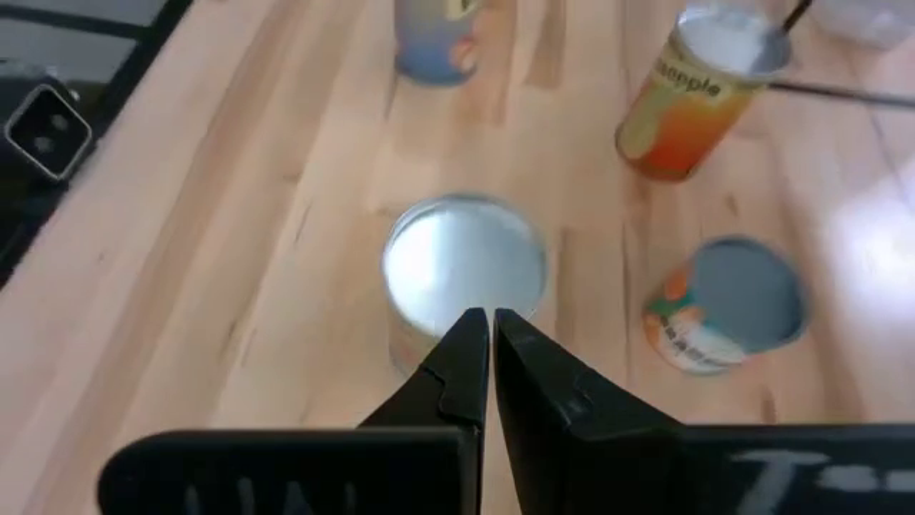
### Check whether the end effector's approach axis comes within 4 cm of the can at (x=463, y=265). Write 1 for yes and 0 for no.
1

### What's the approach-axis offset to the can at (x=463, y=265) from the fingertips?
approx. 7.9 cm

